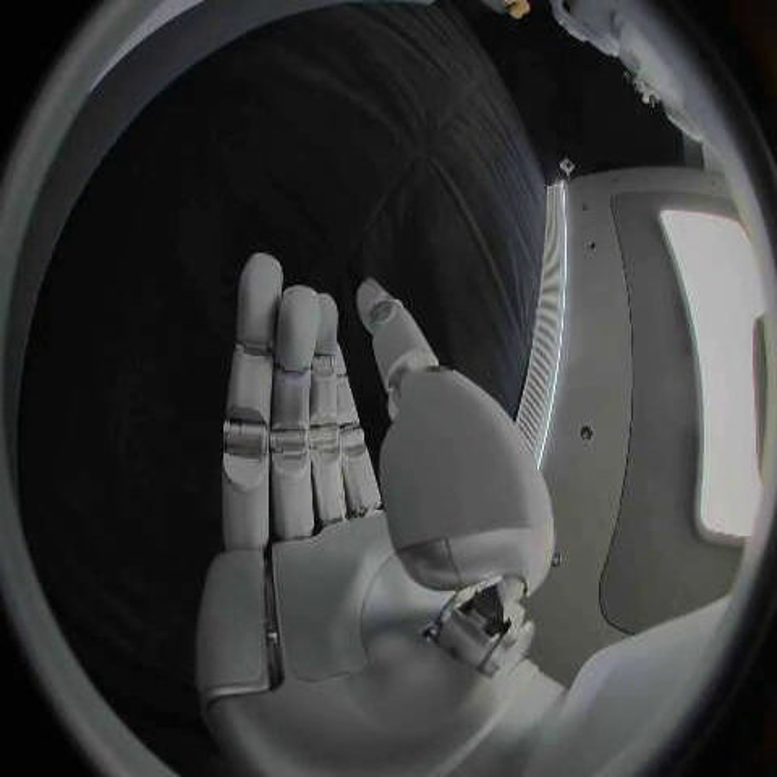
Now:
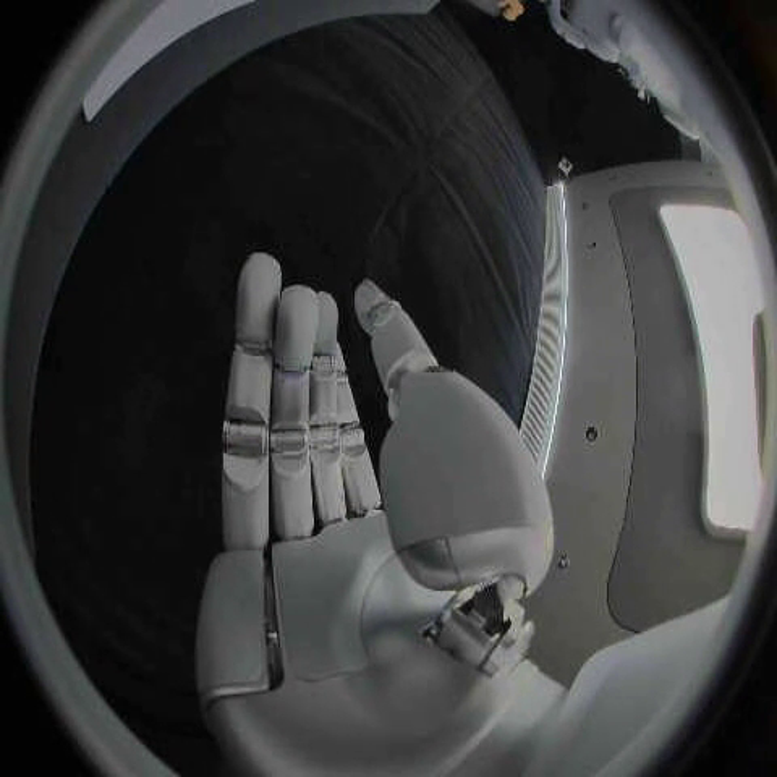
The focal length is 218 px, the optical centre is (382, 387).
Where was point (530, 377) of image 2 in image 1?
[525, 374]
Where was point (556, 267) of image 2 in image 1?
[554, 267]
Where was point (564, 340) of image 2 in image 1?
[560, 340]
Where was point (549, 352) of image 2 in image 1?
[546, 350]
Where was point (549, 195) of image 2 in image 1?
[549, 194]
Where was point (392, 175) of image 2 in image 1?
[392, 164]
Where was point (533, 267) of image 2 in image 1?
[532, 266]
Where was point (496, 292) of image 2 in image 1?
[494, 287]
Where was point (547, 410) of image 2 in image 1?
[542, 407]
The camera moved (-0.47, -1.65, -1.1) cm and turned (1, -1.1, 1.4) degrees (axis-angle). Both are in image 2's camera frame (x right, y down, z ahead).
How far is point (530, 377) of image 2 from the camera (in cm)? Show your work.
Match in image 1: (525, 374)
Lens distortion: too large to triangulate
Estimated depth ~ 147.0 cm
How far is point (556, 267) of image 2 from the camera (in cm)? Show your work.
Match in image 1: (554, 267)
Lens distortion: too large to triangulate
Estimated depth ~ 155.1 cm
